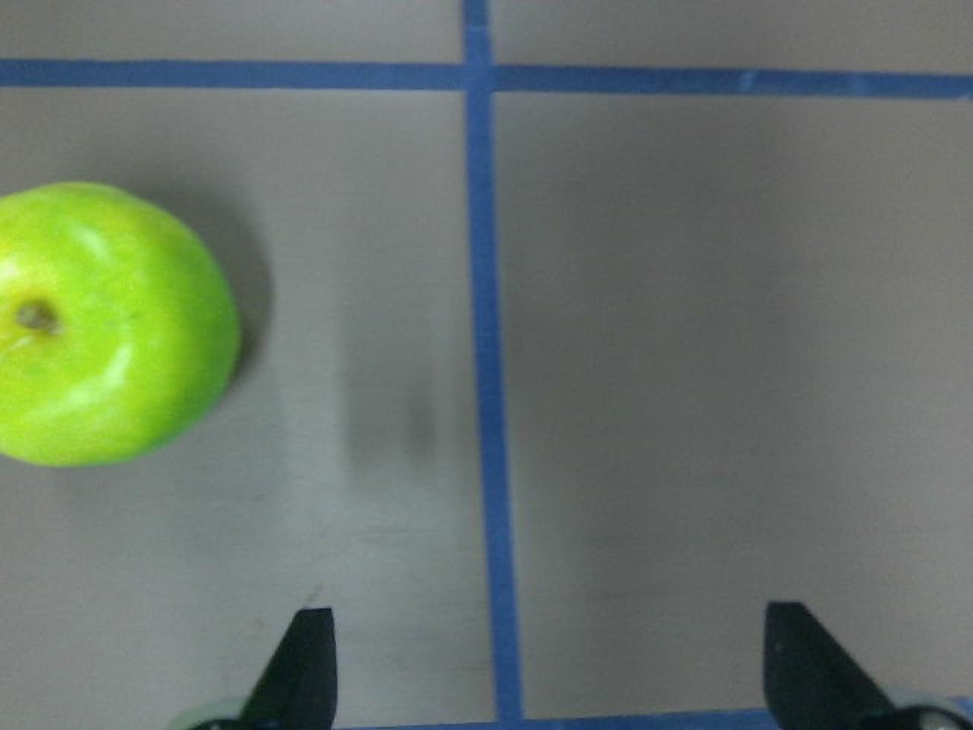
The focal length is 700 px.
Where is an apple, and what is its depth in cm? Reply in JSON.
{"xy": [119, 320], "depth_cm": 19.0}
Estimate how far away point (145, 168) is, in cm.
24.5
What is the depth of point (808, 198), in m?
0.261
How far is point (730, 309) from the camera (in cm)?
25.9
